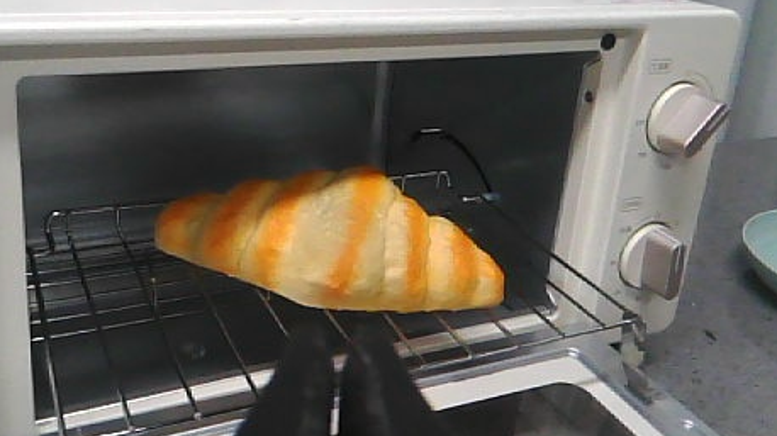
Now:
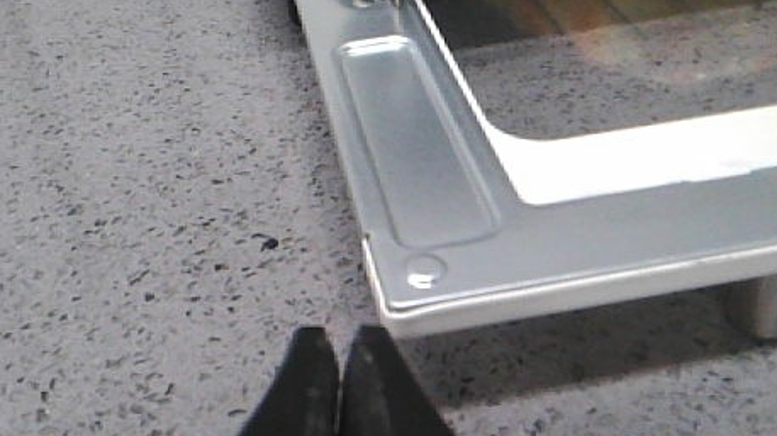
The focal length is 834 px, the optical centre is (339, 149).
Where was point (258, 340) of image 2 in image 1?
out of view
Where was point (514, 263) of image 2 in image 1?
out of view
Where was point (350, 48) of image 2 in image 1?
out of view
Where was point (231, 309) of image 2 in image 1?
out of view
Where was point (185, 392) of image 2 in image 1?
out of view
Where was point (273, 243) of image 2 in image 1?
out of view
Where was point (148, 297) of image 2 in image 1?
out of view
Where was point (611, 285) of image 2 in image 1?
out of view
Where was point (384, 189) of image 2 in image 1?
out of view
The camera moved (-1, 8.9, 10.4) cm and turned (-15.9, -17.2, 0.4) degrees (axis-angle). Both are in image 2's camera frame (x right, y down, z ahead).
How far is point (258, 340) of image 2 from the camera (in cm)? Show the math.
In image 1: out of view, so can't triangulate
Depth by eye ≈ 18.4 cm
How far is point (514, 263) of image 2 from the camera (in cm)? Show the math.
In image 1: out of view, so can't triangulate
Depth by eye ≈ 14.3 cm
